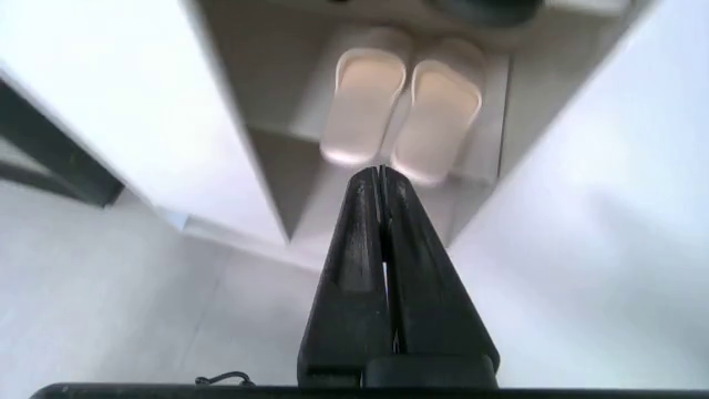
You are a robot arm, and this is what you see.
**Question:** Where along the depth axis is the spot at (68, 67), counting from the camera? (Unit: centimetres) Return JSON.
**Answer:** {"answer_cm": 39.4}

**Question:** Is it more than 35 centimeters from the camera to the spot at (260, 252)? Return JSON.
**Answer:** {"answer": true}

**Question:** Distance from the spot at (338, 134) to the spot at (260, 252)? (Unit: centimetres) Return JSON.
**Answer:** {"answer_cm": 45.7}

